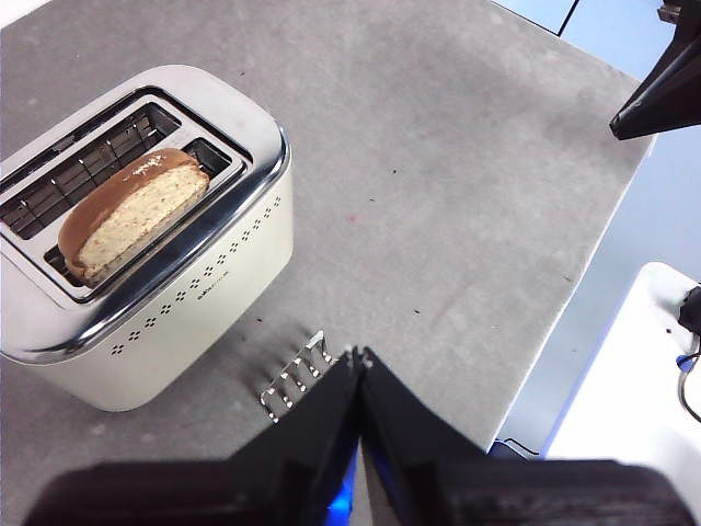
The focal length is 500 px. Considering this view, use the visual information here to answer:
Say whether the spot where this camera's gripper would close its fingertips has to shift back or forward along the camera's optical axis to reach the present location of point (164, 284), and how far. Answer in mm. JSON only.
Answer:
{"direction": "forward", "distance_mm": 205}

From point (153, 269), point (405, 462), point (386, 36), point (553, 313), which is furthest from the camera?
point (386, 36)

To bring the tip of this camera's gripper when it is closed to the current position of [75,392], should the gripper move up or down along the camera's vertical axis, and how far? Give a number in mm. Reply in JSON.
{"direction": "down", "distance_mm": 73}

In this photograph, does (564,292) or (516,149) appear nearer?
(564,292)

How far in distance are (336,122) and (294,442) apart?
604 millimetres

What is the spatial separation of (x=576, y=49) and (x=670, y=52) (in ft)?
1.85

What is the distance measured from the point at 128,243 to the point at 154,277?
2.9 centimetres

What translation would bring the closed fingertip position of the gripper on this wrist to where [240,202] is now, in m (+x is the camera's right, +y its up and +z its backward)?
(-0.087, 0.072, -0.235)

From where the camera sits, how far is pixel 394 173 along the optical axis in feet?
2.03

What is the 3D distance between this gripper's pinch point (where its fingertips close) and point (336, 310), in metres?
0.40

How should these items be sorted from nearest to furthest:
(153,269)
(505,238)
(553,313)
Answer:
(153,269), (553,313), (505,238)

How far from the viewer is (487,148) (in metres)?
0.65

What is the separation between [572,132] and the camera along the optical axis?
2.220ft

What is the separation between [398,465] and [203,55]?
70.8 centimetres

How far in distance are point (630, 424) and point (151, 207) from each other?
493mm

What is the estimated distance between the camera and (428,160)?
63.2 centimetres

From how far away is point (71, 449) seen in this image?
0.44 meters

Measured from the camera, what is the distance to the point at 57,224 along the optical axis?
0.34m

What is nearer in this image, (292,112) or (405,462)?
(405,462)

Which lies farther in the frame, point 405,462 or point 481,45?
point 481,45

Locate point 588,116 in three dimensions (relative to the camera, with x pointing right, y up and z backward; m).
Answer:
(0.318, 0.204, -0.693)

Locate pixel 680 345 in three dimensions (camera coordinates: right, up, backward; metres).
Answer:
(0.354, -0.090, -0.550)

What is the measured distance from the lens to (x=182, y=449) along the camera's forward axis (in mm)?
450

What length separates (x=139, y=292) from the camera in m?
0.33

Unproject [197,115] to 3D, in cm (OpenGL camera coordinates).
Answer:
(-12.9, 11.8, -39.9)

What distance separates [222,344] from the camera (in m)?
0.50

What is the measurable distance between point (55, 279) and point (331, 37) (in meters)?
0.54
